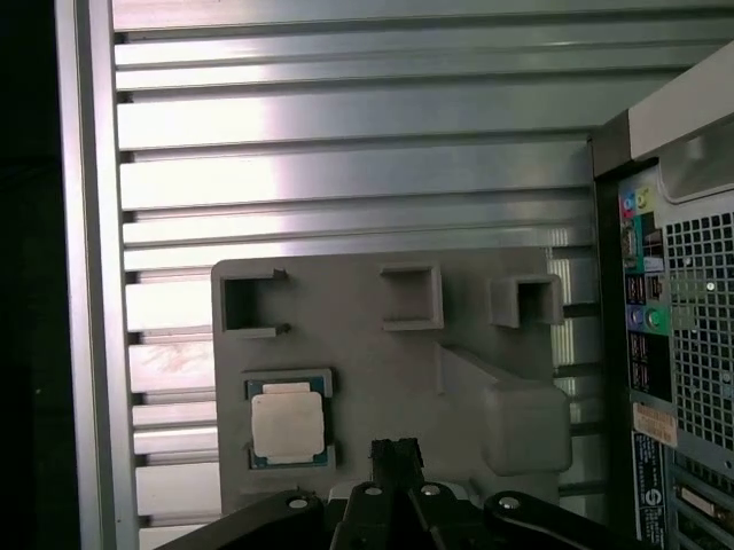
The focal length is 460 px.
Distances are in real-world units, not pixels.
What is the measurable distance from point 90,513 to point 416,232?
281 mm

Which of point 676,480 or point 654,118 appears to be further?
point 676,480

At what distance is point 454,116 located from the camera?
0.987 ft

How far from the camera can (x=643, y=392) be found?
270 mm

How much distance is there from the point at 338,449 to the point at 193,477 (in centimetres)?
9.7

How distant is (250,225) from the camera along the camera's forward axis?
11.75 inches

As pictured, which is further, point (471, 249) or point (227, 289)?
point (471, 249)

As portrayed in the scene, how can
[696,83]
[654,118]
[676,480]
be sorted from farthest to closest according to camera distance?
1. [676,480]
2. [654,118]
3. [696,83]

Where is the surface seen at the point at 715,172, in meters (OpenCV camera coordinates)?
(0.167, -0.052, 0.214)

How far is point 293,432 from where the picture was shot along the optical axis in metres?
0.274

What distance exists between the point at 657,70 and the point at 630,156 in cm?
10.3

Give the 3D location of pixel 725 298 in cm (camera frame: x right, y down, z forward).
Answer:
(16.7, 0.8, 20.9)

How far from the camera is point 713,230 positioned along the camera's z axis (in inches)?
8.39

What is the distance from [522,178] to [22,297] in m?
1.275

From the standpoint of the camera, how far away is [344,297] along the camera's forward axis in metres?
0.292

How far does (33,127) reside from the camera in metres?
1.119

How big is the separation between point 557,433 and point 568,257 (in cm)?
17.8

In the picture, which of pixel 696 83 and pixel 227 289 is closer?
pixel 696 83

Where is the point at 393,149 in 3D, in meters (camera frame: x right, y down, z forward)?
(0.019, -0.087, 0.301)

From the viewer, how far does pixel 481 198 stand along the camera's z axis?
0.991ft

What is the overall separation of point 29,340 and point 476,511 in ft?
4.408

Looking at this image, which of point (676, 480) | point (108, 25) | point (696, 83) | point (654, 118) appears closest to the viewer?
point (696, 83)

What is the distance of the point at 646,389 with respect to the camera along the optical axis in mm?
268
